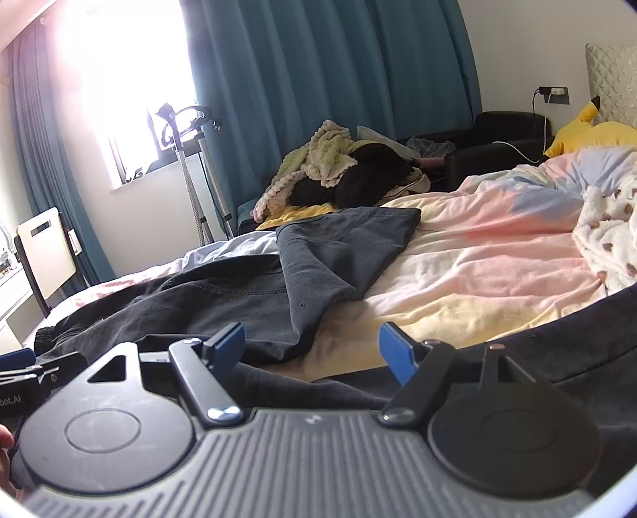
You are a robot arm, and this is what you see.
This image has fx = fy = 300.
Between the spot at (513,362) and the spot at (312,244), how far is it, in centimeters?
44.4 cm.
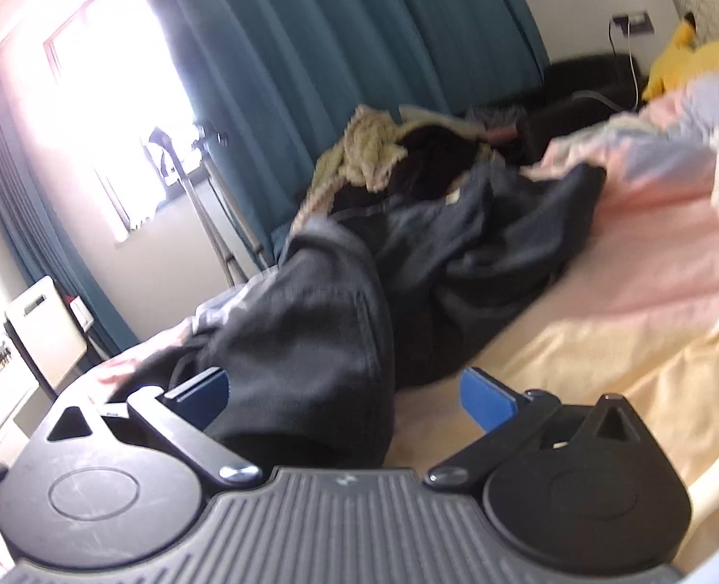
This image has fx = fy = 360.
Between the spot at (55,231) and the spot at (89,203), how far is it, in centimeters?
25.8 cm.
